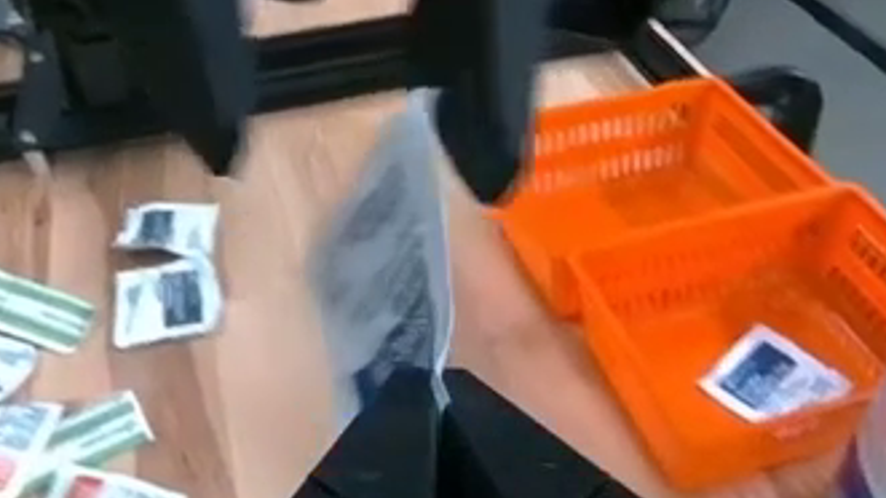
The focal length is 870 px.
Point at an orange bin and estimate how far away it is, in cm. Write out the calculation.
Position in the image: (804, 266)
Edge pixels: (734, 211), (809, 454)
Size in the image = √((809 - 734)² + (454 - 211)²) = 254 px
Actual size ≈ 11.6 cm
Depth = focal length × actual size / size in the image = 870 × 11.6 / 254 = 39.7 cm
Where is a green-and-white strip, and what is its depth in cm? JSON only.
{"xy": [6, 303], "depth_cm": 46.9}
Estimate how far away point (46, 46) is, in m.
0.633
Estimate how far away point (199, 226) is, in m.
0.512
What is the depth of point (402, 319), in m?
0.119
